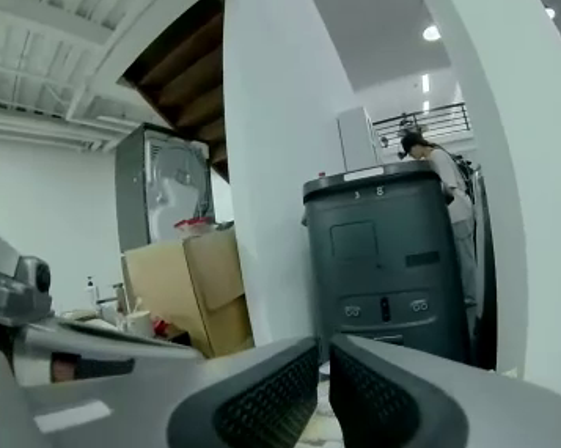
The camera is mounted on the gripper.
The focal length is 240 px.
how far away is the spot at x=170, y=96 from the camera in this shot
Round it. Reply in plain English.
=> The range from the camera to the spot at x=170, y=96 is 2.1 m.
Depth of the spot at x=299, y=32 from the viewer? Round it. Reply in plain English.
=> Seen from the camera, the spot at x=299, y=32 lies at a depth of 1.6 m.
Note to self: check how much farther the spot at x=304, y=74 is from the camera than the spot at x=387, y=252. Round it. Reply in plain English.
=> The spot at x=304, y=74 is more remote from the camera than the spot at x=387, y=252 by 0.8 m.
